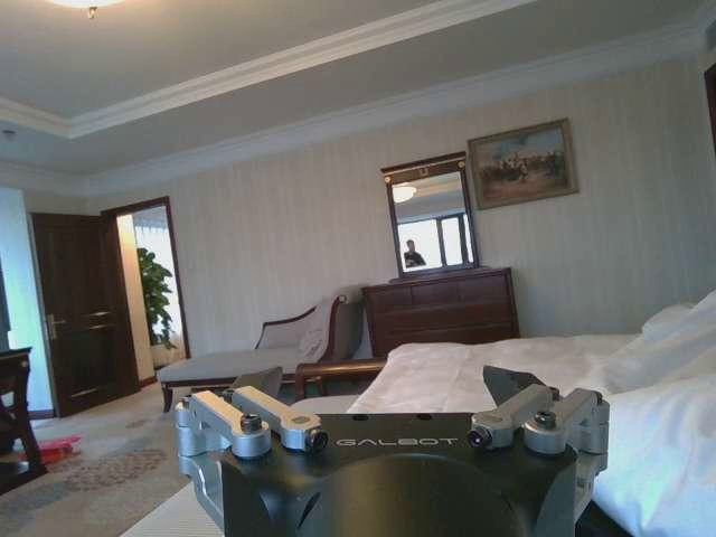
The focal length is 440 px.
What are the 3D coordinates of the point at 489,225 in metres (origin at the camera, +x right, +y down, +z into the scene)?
(1.100, -0.411, 3.719)

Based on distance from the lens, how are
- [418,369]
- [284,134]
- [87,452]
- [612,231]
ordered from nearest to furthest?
[418,369] → [87,452] → [612,231] → [284,134]

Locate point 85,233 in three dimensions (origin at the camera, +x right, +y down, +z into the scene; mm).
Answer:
(-2881, -430, 4607)

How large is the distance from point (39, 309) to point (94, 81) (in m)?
2.319

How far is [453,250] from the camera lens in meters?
3.784

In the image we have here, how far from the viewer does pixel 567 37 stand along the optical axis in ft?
10.490

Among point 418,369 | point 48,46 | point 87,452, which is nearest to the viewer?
point 418,369

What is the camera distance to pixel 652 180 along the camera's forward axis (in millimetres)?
3361

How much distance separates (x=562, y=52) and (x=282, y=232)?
9.219 feet

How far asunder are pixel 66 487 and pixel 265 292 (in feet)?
7.328

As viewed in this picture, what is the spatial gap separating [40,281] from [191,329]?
1.441 metres

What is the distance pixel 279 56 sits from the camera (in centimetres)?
309.8

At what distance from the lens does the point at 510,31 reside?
3.008m

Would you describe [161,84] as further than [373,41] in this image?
Yes

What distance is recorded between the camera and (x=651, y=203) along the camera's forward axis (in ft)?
11.046

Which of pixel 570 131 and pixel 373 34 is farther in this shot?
pixel 570 131

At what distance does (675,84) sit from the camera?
3291 mm

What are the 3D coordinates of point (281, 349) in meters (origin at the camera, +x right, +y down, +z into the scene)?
(-0.712, 0.691, 4.033)

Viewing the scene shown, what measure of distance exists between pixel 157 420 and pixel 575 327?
11.553ft

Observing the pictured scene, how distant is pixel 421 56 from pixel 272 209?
6.398ft

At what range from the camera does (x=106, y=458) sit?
2.901 m

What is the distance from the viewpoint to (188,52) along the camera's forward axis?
292.0 centimetres

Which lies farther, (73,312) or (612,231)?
(73,312)
